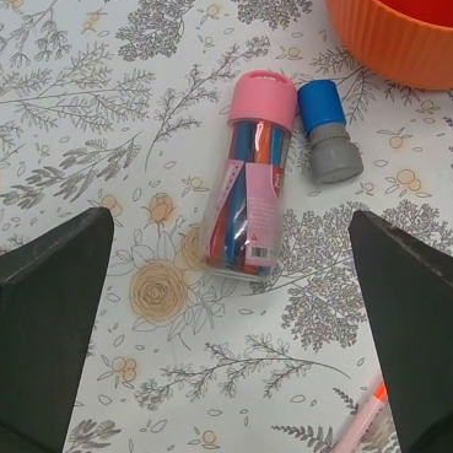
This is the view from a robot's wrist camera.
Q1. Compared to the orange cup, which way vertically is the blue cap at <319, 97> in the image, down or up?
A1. down

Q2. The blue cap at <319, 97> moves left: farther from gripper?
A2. no

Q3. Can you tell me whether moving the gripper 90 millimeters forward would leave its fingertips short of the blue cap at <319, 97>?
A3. yes

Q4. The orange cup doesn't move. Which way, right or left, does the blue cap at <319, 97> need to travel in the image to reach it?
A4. right

